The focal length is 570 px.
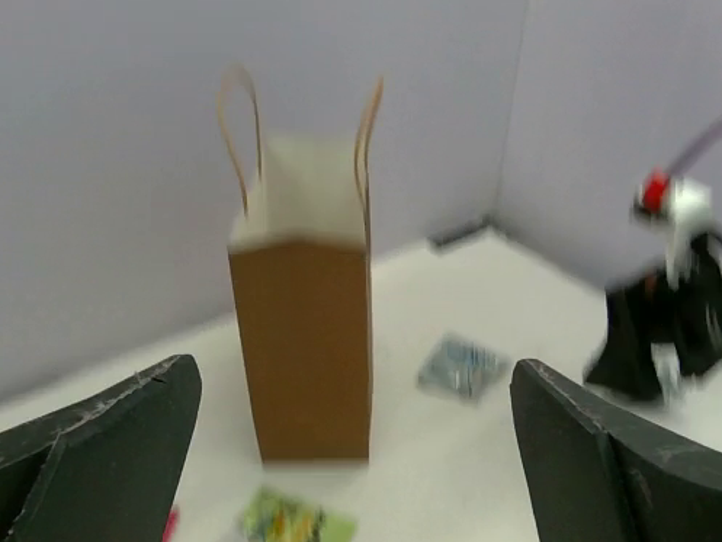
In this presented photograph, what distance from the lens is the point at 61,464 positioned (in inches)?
3.38

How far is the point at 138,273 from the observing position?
0.692m

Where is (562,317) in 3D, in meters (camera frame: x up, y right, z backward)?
(-0.064, 0.275, -0.768)

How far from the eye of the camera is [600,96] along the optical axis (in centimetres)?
79.2

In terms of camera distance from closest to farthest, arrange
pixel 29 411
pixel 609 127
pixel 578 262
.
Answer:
pixel 29 411 → pixel 609 127 → pixel 578 262

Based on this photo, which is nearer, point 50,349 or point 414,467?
point 414,467

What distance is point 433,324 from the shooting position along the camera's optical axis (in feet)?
2.491

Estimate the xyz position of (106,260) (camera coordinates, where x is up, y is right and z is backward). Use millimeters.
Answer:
(11, -292, -660)

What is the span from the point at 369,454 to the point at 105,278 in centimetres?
36.6

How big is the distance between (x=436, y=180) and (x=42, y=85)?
560 mm

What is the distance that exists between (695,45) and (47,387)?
0.868 m

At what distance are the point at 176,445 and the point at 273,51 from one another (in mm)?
605

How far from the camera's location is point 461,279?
2.769ft

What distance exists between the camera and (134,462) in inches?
4.36

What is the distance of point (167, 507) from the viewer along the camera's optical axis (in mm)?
128

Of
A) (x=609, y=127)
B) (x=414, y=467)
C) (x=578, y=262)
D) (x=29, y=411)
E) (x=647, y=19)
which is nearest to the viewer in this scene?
(x=414, y=467)

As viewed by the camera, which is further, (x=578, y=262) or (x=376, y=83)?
(x=578, y=262)

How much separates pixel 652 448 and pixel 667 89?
76.0 centimetres

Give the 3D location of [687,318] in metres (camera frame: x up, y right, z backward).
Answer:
(-0.037, 0.250, -0.427)

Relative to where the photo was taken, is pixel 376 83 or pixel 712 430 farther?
pixel 376 83

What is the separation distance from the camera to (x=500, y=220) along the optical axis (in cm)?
102.0

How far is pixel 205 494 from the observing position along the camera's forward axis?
0.547 meters

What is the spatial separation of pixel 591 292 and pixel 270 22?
0.554m
